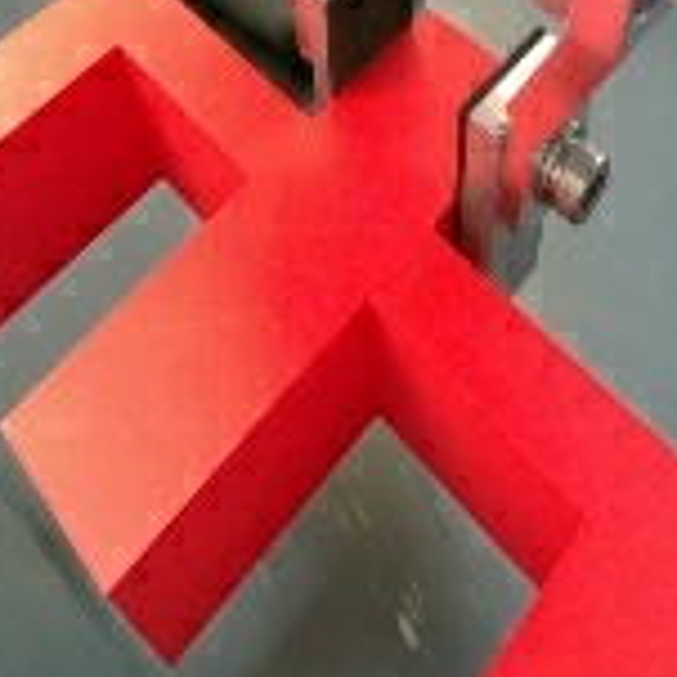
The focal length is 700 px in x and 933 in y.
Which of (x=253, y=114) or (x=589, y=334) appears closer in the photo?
(x=253, y=114)

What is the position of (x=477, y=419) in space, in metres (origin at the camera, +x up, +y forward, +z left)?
(-0.010, 0.117, -0.024)

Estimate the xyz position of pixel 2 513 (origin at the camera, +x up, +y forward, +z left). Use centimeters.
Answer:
(-3.9, 21.3, 10.0)

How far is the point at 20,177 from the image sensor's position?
158 mm

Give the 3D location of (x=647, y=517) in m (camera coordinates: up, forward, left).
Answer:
(-0.021, 0.103, -0.047)

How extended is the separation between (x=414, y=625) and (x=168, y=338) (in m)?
0.104

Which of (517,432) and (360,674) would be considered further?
(360,674)

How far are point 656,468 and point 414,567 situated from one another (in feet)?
0.345

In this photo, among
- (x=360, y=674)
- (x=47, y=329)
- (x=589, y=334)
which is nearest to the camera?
(x=360, y=674)

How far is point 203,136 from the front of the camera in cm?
15.1

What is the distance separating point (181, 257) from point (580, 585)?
3.28 inches

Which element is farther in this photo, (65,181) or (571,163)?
(65,181)

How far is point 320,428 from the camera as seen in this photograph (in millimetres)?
131

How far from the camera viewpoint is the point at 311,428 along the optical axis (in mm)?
129

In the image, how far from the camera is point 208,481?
0.116 metres

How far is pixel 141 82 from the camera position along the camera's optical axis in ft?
0.542

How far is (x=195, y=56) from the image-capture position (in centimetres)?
16.1

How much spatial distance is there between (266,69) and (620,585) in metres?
0.245

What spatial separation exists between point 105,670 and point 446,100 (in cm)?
14.0

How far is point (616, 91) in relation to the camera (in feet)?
0.924

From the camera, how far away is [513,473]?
0.116m

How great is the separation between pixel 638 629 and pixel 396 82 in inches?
3.76

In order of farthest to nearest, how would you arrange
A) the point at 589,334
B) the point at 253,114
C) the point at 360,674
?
the point at 589,334
the point at 360,674
the point at 253,114
